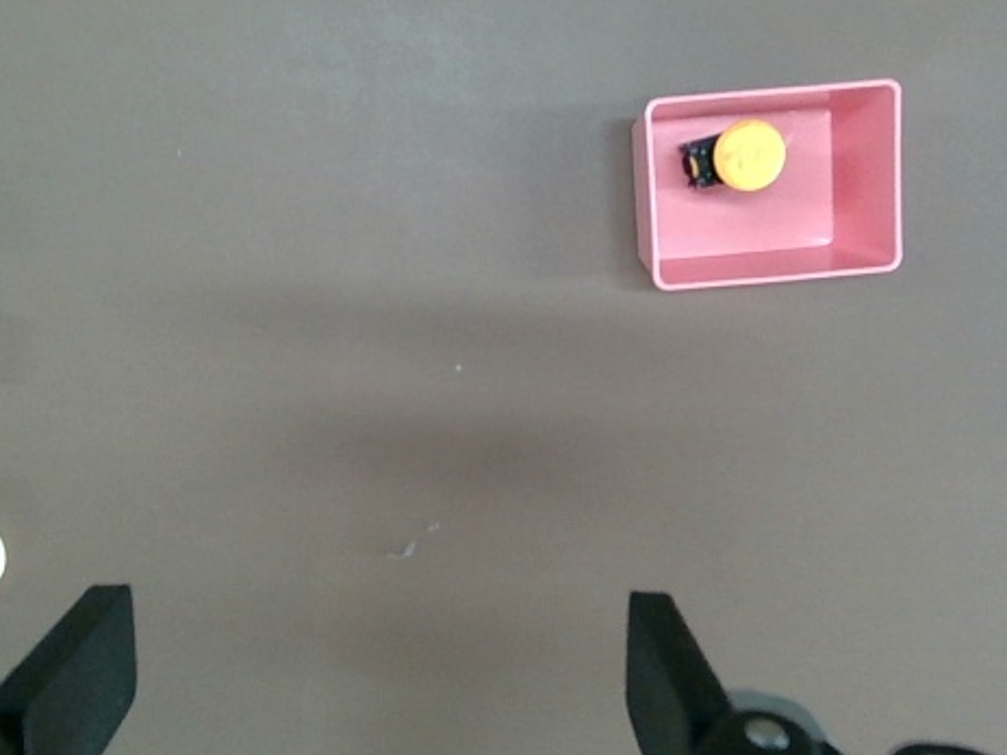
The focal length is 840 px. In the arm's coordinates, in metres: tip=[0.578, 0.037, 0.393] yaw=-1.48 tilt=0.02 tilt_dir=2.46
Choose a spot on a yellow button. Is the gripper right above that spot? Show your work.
Yellow button: pixel (749, 152)
Going straight down, the gripper lands at: (428, 320)
Offset right in the picture ≈ 0.181 m
Offset up in the picture ≈ 0.103 m
Picture right, in the arm's axes = (cos(yaw), sin(yaw)) = (cos(-1.48), sin(-1.48)) = (0.091, -0.996)
Picture up, in the arm's axes = (-sin(yaw), cos(yaw)) = (0.996, 0.091)
Move = offset right × picture right + offset up × picture up = 0.181 × (0.091, -0.996) + 0.103 × (0.996, 0.091) = (0.119, -0.171) m
New position = tip + move = (0.578, 0.037) + (0.119, -0.171) = (0.697, -0.134) m
Distance to move = √(0.119² + (-0.171)²) = 0.208 m
Lined up (within 0.02 m)? 0.208 ≥ 0.02, so no
